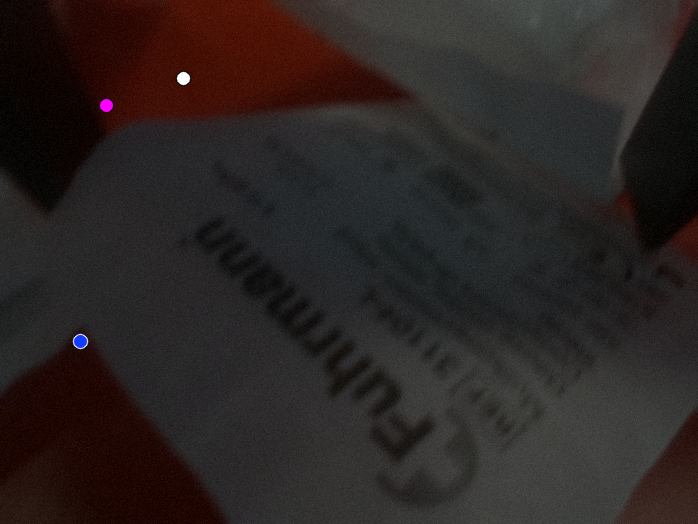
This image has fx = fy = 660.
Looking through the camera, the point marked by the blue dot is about 11.5cm away.
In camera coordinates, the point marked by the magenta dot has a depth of 14.9cm.
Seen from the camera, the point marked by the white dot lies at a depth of 15.4cm.
